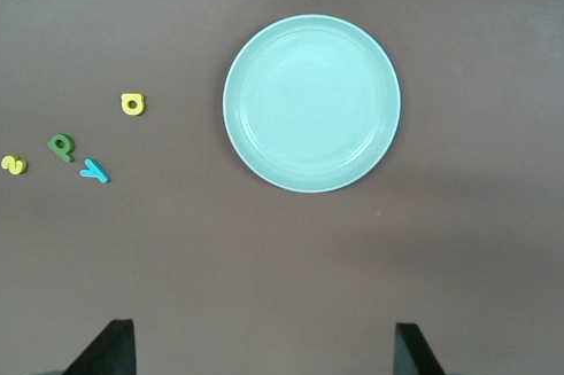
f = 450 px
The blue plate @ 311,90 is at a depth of 51cm.
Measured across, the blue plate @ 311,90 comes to 20cm.
